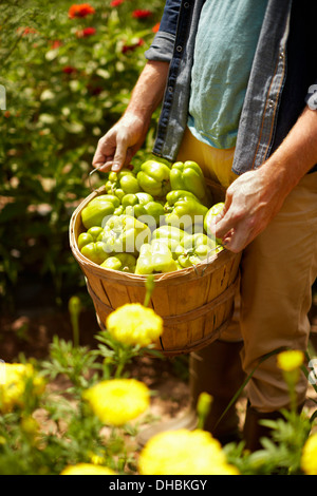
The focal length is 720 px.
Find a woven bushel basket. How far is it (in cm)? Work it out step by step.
Location: (171, 293)
Opposite edges: (72, 251), (230, 312)
Apparent size = √((230 - 72)² + (312 - 251)²) = 169 px
True size ≈ 34.6 cm
Depth = focal length × true size / apparent size = 720 × 34.6 / 169 = 147.4 cm
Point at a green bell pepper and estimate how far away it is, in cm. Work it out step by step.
Location: (125, 234)
Opposite edges: (103, 236), (150, 232)
Apparent size = √((150 - 103)² + (236 - 232)²) = 47 px
True size ≈ 10.3 cm
Depth = focal length × true size / apparent size = 720 × 10.3 / 47 = 157.8 cm
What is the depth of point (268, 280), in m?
1.573
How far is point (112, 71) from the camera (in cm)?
230.2
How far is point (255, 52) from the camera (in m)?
1.501
